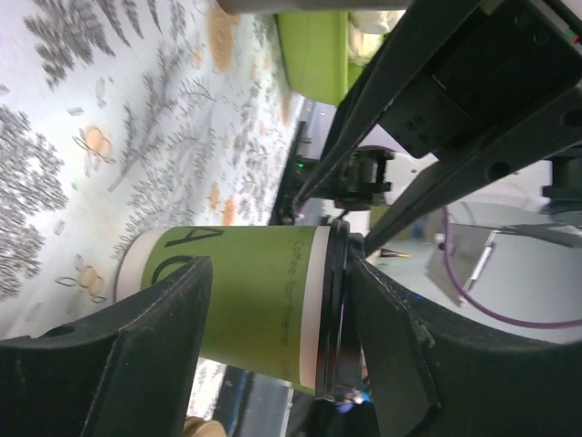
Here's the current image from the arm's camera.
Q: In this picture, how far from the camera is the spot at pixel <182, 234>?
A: The camera is 7 in from the spot at pixel <182, 234>.
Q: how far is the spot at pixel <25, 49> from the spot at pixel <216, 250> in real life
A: It comes to 4 in.
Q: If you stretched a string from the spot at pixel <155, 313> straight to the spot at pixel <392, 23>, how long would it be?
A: ~15 in
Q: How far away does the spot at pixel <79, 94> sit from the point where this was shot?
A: The camera is 6 in from the spot at pixel <79, 94>.
